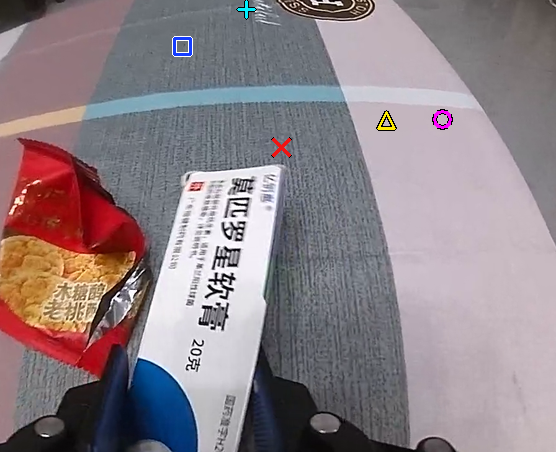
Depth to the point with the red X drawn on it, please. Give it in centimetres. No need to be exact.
19
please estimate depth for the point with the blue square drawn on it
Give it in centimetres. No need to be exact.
24
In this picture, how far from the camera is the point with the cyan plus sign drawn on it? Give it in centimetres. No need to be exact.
27
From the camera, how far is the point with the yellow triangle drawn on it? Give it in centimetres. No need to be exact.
20
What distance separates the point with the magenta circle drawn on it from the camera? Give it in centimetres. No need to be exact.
20
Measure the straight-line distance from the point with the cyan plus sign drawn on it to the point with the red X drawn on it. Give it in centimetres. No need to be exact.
16
